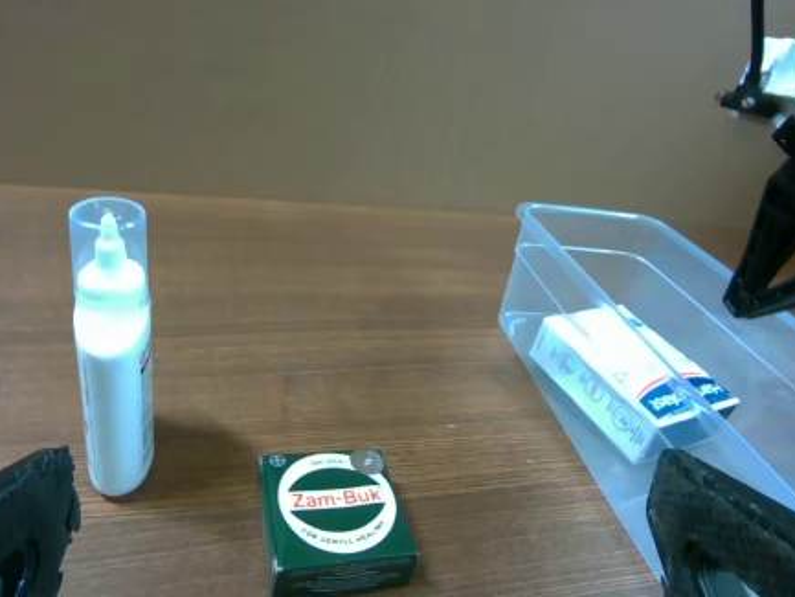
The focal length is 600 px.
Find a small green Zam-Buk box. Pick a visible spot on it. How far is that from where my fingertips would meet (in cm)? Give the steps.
Where the fingertips would meet: at (361, 479), depth ~ 9.5 cm
Small green Zam-Buk box: at (342, 550), depth ~ 25.6 cm
Forward = object depth - fingertip depth = 25.6 - 9.5 = 16.1 cm
Right of the fingertips ~ -1.0 cm
Down from the fingertips ~ 8.8 cm
Total distance = sqrt(forward**2 + right**2 + down**2) = sqrt(16.1**2 + (-1.0)**2 + 8.8**2) = 18.4 cm
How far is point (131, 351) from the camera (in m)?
0.245
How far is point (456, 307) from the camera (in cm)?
49.8
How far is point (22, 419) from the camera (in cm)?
31.8
